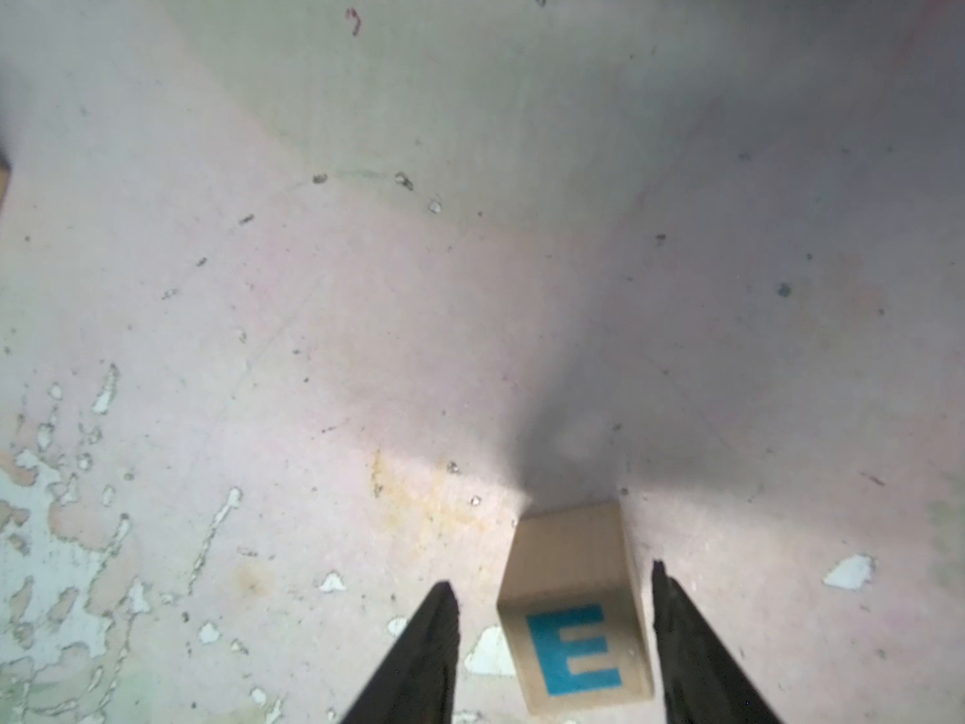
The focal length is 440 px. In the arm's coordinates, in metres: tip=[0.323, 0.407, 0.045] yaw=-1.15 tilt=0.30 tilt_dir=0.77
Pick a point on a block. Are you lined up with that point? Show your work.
Block: pixel (570, 605)
Where the gripper would land: (563, 595)
Error right in the image ≈ 0.001 m
Error up in the image ≈ 0.001 m
Image right, in the arm's axes = (cos(yaw), sin(yaw)) = (cos(-1.15), sin(-1.15)) = (0.408, -0.913)
Image up, in the arm's axes = (-sin(yaw), cos(yaw)) = (0.913, 0.408)
Move = error right × image right + error up × image up = 0.001 × (0.408, -0.913) + 0.001 × (0.913, 0.408) = (0.001, -0.001) m
New position = tip + move = (0.323, 0.407) + (0.001, -0.001) = (0.324, 0.406) m
Length of the move = √(0.001² + (-0.001)²) = 0.001 m
Lined up (within 0.02 m)? 0.001 < 0.02, so yes
